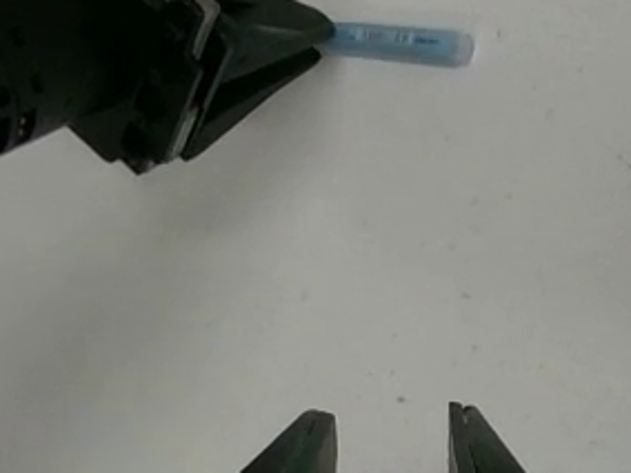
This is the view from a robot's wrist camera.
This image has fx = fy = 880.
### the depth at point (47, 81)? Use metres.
It's 0.288 m away.

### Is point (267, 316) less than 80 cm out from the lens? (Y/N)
Y

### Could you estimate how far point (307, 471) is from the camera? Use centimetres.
About 11.4 cm from the camera.

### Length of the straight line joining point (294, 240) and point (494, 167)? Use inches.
Around 3.9 in.

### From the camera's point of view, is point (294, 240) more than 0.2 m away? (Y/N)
Y

